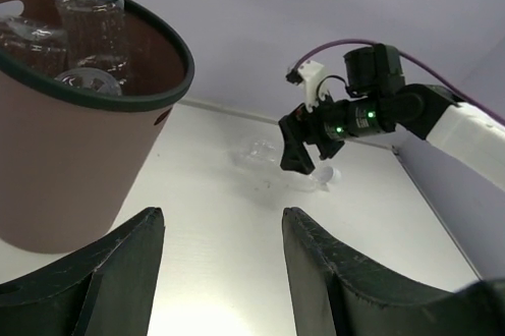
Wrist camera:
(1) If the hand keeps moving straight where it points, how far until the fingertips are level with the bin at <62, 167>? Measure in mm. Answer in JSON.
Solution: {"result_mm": 141}
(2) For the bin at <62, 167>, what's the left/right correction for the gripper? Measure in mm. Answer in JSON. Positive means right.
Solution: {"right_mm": -146}
